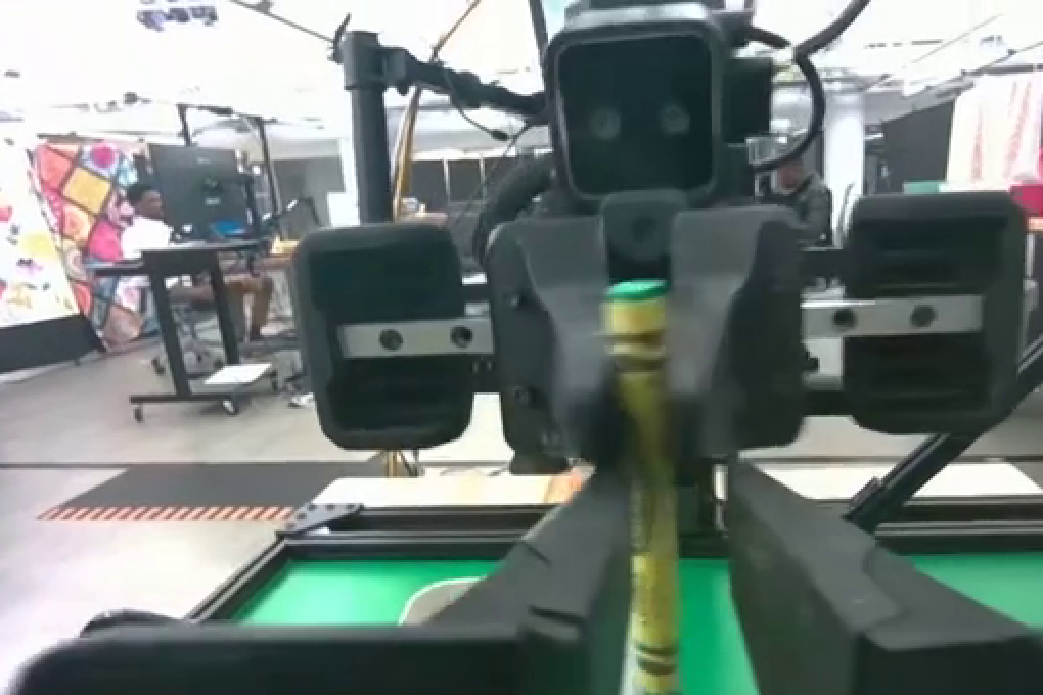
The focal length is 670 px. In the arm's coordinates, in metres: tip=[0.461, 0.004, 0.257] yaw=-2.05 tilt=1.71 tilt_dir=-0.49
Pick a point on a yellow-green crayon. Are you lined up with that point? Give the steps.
Yellow-green crayon: at (635, 305)
Going straight down, the gripper lands at: (680, 489)
Offset right in the picture ≈ -0.006 m
Offset up in the picture ≈ 0.005 m
Picture right, in the arm's axes = (cos(yaw), sin(yaw)) = (cos(-2.05), sin(-2.05)) = (-0.461, -0.887)
Picture up, in the arm's axes = (-sin(yaw), cos(yaw)) = (0.887, -0.461)
Move = offset right × picture right + offset up × picture up = -0.006 × (-0.461, -0.887) + 0.005 × (0.887, -0.461) = (0.007, 0.003) m
Goal = tip + move = (0.461, 0.004) + (0.007, 0.003) = (0.468, 0.007) m
Length of the move = √(0.007² + 0.003²) = 0.008 m
Lined up (within 0.02 m)? 0.008 < 0.02, so yes
